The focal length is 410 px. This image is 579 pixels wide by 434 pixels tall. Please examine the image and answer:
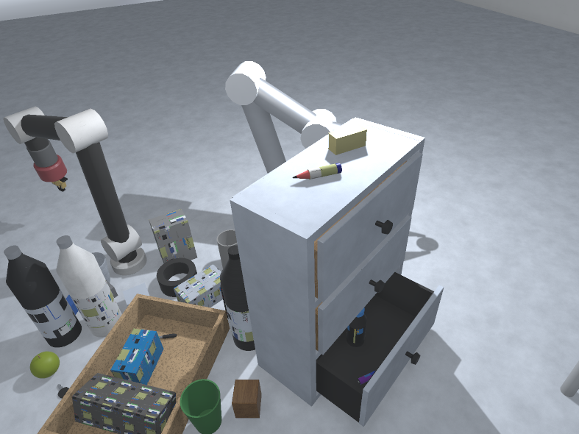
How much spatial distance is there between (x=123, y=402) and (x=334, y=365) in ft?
1.546

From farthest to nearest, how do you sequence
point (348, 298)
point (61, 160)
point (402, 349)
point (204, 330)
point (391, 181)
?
point (61, 160) → point (204, 330) → point (402, 349) → point (348, 298) → point (391, 181)

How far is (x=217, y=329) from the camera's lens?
3.357 ft

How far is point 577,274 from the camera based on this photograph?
120.1cm

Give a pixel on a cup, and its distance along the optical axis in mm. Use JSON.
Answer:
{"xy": [201, 404], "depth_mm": 921}

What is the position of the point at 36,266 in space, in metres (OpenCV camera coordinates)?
(-0.590, 0.116, 0.966)

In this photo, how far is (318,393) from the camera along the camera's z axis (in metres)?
0.940

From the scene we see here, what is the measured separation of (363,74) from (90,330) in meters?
2.088

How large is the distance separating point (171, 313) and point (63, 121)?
0.548 m

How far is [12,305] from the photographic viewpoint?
121.1 centimetres

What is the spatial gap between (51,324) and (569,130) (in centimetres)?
213.9

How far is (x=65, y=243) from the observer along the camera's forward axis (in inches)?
37.06

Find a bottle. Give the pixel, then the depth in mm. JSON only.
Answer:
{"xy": [41, 298], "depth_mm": 984}

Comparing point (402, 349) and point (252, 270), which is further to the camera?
point (402, 349)

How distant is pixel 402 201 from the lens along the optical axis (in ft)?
2.779

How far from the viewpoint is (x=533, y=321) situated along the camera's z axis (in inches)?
42.55

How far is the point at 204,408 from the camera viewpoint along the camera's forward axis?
93.0cm

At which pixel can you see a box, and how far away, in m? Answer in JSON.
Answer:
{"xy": [173, 236], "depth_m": 1.241}

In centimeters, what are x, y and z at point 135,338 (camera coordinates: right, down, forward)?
(-37.5, 29.4, 100.6)

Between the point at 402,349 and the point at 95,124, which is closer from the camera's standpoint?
the point at 402,349
